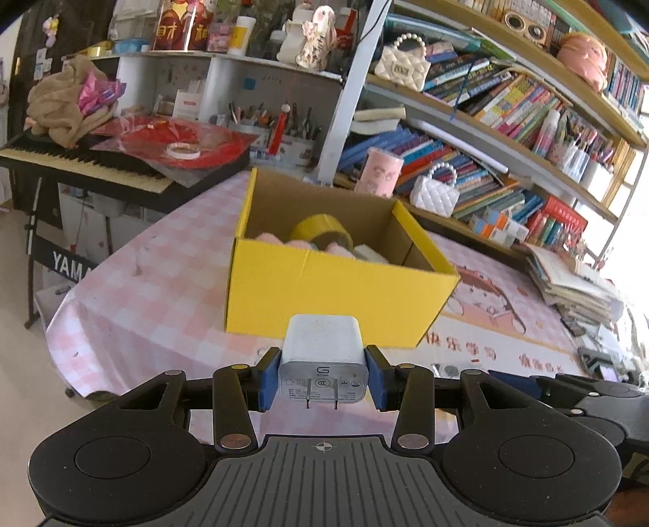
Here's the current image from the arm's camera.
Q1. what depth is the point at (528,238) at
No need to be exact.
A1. ~85 cm

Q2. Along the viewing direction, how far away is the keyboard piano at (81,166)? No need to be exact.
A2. ~51 cm

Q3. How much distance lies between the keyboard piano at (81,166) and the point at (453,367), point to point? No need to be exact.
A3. ~86 cm

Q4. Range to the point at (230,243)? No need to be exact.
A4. ~45 cm

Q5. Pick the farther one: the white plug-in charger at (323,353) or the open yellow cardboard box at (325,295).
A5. The open yellow cardboard box

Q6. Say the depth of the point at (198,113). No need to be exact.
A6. ~75 cm

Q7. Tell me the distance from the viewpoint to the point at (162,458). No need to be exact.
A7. ~5 cm

